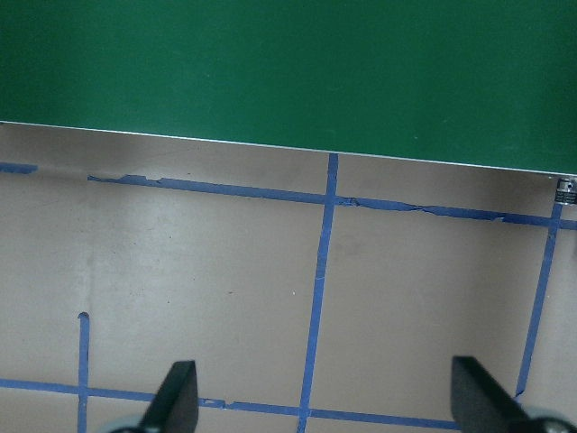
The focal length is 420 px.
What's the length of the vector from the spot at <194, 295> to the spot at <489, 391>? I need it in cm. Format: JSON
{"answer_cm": 36.9}
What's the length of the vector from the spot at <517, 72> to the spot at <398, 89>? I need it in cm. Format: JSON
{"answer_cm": 10.1}
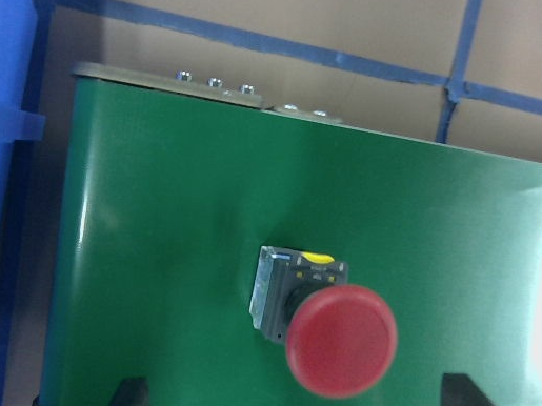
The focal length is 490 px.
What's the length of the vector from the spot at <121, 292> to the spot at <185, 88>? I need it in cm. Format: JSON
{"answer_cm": 9.2}
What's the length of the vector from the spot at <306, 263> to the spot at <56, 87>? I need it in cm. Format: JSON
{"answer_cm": 16.6}
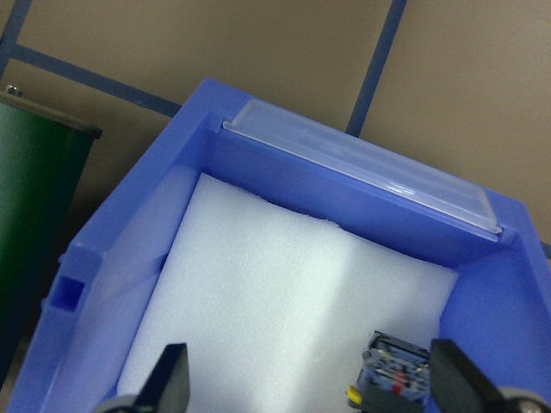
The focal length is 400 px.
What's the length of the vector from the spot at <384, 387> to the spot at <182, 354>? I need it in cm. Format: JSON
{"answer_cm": 14.1}
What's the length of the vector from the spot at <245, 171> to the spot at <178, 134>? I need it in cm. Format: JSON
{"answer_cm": 5.2}
